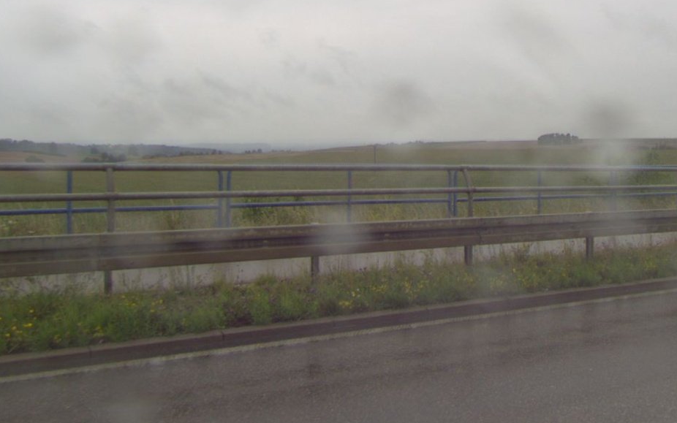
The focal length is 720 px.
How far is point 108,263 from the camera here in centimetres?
621

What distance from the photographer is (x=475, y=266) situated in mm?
8161

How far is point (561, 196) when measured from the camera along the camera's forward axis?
1479cm

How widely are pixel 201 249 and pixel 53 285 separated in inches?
47.9

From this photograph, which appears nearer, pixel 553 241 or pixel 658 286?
pixel 658 286

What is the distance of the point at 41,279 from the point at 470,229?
170 inches

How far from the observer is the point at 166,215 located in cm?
1057

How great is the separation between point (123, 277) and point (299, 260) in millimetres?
1845

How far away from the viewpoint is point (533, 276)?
792cm

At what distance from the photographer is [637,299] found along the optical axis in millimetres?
8735

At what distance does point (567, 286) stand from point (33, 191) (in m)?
5.45

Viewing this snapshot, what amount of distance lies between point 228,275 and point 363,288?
136 cm

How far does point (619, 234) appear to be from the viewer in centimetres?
988

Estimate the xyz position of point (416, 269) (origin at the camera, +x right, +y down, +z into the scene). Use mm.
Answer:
(884, 626, 8053)

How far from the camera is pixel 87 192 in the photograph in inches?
256

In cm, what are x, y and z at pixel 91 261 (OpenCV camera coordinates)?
(-201, 38, 616)

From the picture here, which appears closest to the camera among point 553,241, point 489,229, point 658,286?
point 489,229

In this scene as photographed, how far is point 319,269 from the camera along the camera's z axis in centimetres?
792

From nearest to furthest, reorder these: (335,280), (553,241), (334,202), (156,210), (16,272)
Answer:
1. (16,272)
2. (335,280)
3. (553,241)
4. (156,210)
5. (334,202)

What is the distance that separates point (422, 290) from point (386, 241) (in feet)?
2.11

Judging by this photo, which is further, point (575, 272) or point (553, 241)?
point (553, 241)

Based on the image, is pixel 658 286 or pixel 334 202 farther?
pixel 334 202

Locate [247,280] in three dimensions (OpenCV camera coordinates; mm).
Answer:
(-894, 661, 7391)
